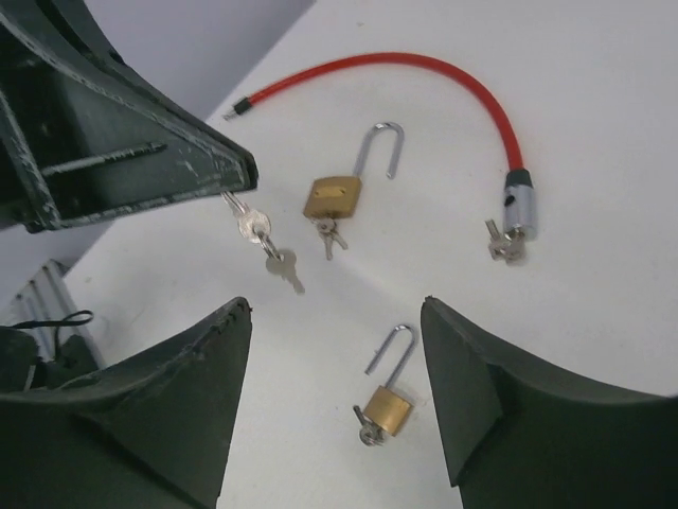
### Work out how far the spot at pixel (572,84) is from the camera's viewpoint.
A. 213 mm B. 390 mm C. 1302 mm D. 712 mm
B.

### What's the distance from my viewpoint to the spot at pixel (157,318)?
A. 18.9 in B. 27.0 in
A.

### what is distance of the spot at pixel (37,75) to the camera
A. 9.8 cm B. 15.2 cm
B.

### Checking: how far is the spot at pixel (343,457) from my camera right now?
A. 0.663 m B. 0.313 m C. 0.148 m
B.

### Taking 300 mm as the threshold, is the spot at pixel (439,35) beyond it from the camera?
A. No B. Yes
B.

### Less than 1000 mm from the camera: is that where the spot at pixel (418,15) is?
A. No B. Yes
B.

